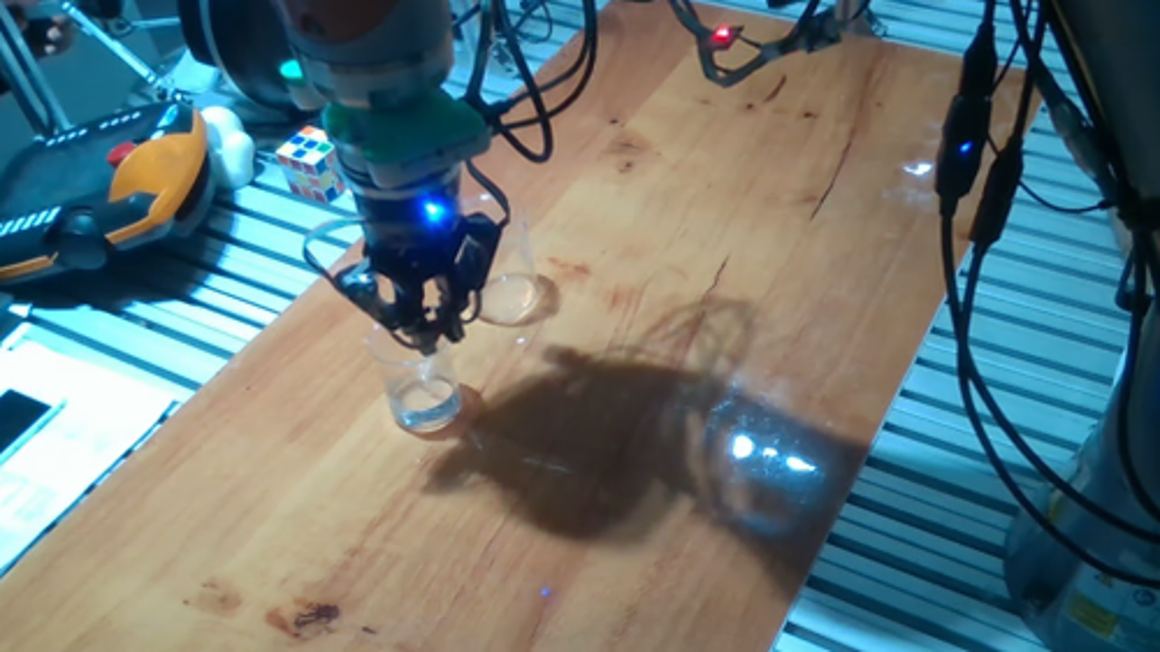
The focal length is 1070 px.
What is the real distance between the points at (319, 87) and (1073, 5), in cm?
45.2
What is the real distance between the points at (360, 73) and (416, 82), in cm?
3.5
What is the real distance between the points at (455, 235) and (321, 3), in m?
0.234
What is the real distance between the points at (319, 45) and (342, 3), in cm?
4.0
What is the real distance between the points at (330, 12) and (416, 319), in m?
0.278
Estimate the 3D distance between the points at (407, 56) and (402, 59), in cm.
0.3
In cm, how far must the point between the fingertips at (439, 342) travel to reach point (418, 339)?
2.7
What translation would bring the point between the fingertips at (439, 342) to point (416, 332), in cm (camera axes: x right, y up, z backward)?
-1.2, 0.6, 3.1
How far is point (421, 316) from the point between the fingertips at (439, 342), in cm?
4.9
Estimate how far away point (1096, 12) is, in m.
0.471
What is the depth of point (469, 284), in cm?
86.2
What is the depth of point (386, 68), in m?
0.657
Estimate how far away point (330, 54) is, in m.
0.646
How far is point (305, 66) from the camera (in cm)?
66.8
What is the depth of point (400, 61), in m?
0.657
